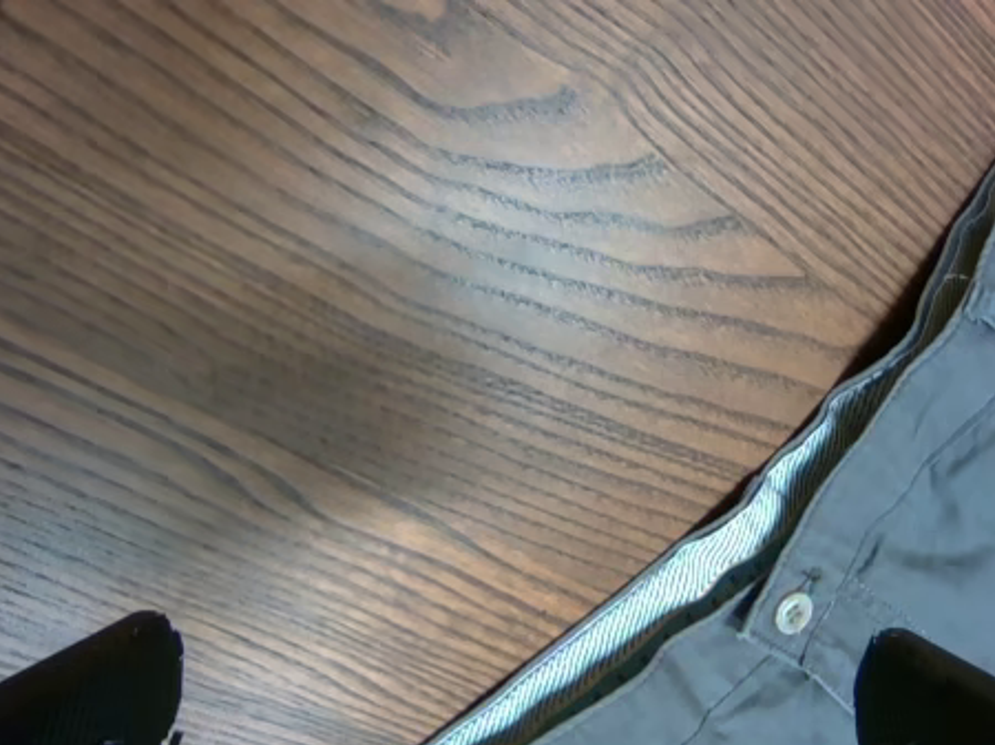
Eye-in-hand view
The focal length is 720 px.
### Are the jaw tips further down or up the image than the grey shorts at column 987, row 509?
Down.

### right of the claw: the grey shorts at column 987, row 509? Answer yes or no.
Yes.

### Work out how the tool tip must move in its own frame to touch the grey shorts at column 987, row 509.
Right 17.7 cm, down 8.4 cm and forward 15.5 cm.

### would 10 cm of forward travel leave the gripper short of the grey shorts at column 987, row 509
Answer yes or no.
Yes.

